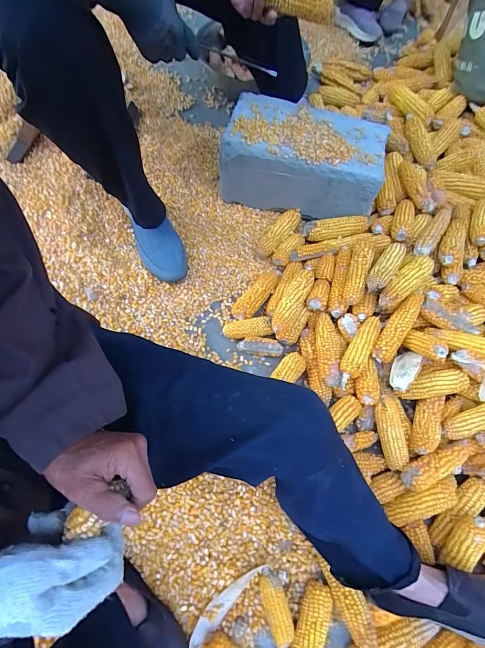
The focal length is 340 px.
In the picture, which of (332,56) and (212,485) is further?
(332,56)

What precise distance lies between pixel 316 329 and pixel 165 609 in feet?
1.906

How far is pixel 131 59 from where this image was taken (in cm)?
118.8

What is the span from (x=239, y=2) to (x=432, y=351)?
2.753 ft

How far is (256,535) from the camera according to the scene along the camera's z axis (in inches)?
24.62

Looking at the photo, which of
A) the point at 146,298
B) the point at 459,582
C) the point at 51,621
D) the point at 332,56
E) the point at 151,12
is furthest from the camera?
the point at 332,56

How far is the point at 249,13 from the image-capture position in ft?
2.495

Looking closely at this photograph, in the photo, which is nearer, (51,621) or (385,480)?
(51,621)

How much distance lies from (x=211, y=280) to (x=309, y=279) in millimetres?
239

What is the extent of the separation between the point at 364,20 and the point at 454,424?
1.788 meters

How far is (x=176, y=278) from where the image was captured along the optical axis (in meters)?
0.811

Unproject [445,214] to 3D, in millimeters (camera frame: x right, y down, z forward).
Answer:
(517, -278, 858)

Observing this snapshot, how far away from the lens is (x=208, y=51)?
100.3 centimetres

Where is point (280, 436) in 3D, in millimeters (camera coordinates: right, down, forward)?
(40, 118, 355)

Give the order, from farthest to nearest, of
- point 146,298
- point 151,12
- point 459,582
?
1. point 146,298
2. point 151,12
3. point 459,582

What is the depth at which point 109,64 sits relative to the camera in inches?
19.80

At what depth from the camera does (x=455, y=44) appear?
1343mm

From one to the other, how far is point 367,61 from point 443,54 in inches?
11.63

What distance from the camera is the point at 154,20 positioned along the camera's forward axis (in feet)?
1.973

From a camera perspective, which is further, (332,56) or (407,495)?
(332,56)

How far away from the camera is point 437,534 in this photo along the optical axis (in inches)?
24.94

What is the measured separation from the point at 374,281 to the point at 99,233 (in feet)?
2.210

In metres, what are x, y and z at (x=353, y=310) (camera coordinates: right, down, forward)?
(0.249, -0.031, 0.756)
